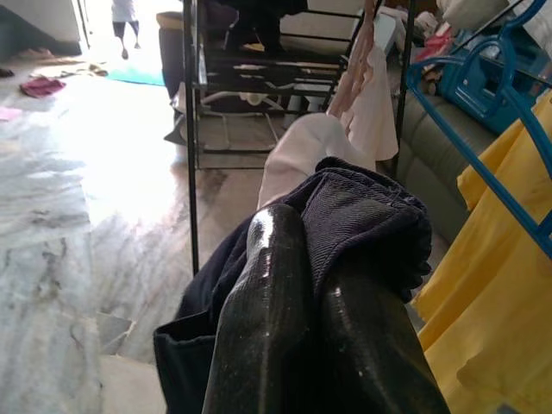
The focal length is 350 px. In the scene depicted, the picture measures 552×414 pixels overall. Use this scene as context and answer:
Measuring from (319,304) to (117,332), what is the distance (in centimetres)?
98.5

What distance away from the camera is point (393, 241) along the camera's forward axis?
7.2 cm

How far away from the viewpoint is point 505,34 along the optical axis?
33.3 centimetres

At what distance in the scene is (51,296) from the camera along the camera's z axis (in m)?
0.945

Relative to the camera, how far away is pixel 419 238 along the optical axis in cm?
7.1

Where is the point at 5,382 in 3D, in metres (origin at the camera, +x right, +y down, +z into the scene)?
(-0.606, 0.393, 0.772)

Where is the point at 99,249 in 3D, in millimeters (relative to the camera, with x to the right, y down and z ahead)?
(-564, 140, 1092)

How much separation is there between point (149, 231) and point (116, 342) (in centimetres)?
40.6

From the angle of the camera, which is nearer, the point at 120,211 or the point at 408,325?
the point at 408,325

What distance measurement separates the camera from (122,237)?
3.766ft

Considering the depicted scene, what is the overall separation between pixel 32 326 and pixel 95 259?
24.2 centimetres

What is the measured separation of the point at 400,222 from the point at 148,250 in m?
1.151

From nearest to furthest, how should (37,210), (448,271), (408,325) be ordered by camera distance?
(408,325) < (448,271) < (37,210)

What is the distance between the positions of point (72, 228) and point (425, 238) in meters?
1.291

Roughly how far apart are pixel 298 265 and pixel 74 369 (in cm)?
96.4

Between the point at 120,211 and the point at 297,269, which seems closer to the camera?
the point at 297,269

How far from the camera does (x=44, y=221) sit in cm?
115.8

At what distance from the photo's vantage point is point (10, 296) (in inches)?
36.61

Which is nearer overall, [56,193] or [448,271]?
[448,271]

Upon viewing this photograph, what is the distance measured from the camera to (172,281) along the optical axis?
1039 mm

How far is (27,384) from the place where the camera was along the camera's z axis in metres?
0.774

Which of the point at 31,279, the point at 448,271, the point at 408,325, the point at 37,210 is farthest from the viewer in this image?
the point at 37,210

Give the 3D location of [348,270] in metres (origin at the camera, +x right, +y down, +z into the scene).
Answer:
(0.012, 0.012, 0.063)
